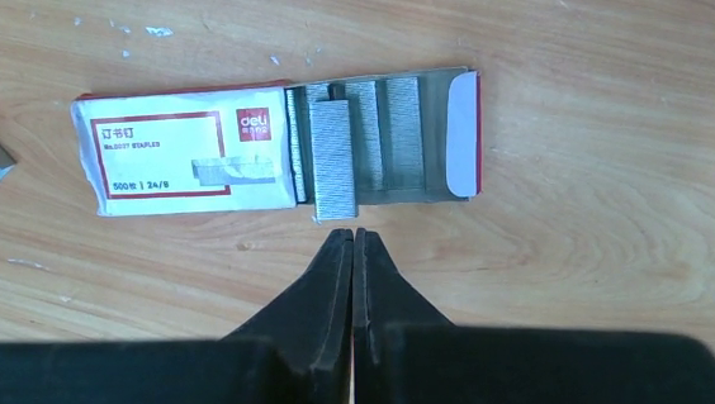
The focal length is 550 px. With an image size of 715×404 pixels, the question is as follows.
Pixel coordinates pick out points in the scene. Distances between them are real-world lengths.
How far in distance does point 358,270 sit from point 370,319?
0.086 feet

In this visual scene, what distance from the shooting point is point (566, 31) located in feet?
0.523

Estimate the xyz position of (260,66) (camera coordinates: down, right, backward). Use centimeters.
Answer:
(-4.3, -3.1, -17.0)

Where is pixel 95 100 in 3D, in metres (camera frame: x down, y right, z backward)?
(-0.032, -0.081, -0.166)

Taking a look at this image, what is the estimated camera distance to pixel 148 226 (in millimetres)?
191

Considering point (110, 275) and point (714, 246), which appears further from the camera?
point (110, 275)

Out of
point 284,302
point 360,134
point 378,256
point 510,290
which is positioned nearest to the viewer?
point 284,302

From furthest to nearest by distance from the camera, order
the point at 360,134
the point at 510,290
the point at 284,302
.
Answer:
the point at 510,290
the point at 360,134
the point at 284,302

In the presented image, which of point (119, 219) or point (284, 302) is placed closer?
point (284, 302)

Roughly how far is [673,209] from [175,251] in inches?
6.60

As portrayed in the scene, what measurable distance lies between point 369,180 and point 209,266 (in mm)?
68

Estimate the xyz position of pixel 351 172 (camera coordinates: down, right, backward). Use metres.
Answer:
(-0.009, -0.002, -0.165)

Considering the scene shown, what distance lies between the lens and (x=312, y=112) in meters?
0.163

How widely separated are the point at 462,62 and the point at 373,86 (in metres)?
0.028

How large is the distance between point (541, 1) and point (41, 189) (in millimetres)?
178

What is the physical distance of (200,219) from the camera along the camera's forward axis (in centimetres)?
18.9

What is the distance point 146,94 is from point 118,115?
12 millimetres

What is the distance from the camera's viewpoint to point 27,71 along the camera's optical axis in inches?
6.95

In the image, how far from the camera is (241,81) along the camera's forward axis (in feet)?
0.564

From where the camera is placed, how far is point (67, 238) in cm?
19.5

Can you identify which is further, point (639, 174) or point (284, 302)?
point (639, 174)

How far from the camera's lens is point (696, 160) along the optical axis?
0.169 m

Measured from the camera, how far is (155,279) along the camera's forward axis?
0.648 feet
